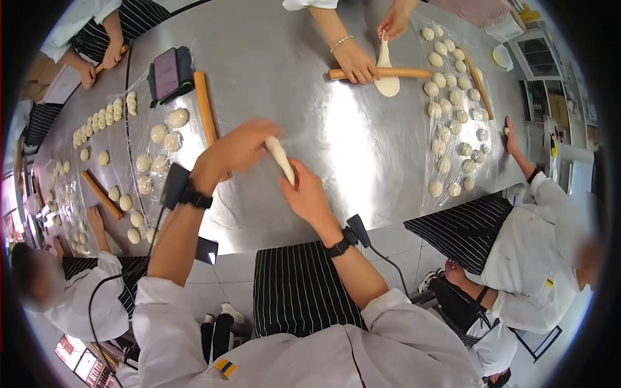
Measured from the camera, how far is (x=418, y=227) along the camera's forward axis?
0.932 m

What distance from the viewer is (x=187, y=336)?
0.195m

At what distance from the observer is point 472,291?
552 mm

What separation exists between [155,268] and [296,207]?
29.1 centimetres

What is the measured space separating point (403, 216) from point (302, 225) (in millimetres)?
308

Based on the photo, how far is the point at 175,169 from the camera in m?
0.253

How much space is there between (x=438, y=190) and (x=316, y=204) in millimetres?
412

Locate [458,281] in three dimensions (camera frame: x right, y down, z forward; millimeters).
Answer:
(688, 380, 624)

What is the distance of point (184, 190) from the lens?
0.259 metres

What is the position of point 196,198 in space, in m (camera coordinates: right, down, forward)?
(-0.172, 0.004, 0.281)

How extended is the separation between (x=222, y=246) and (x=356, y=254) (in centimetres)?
40.6

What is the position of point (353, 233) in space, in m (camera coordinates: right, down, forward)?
(0.098, 0.075, 0.387)

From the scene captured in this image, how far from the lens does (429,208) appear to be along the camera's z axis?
1.772 ft

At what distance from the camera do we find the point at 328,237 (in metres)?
0.390

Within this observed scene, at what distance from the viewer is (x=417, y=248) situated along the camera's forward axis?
62.90 inches

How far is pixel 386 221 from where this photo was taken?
54.8 centimetres
